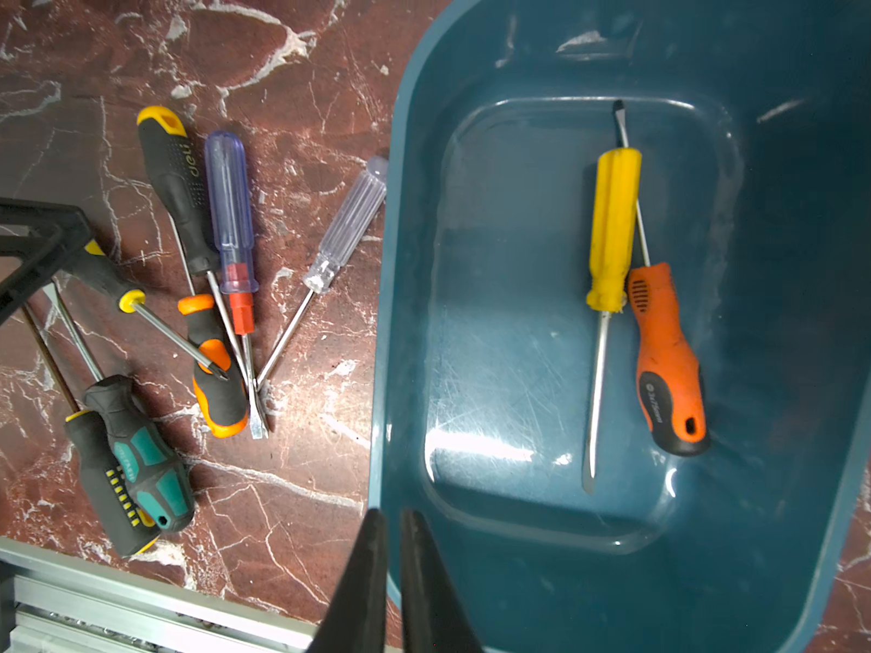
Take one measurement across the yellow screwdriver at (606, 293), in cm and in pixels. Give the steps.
Real span ≈ 16.2 cm
Opposite edges: (587, 492), (621, 148)
Apparent span = √((621 − 587)² + (492 − 148)²) = 346 px
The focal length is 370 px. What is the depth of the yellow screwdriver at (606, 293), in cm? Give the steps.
Depth = focal length × real span ÷ apparent span = 370 × 16.2 ÷ 346 = 17.3 cm
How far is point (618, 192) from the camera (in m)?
0.164
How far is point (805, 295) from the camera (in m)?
0.138
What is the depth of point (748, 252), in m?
0.161
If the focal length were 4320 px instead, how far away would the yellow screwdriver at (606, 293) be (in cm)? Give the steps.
Depth = focal length × real span ÷ apparent span = 4320 × 16.2 ÷ 346 = 202.3 cm
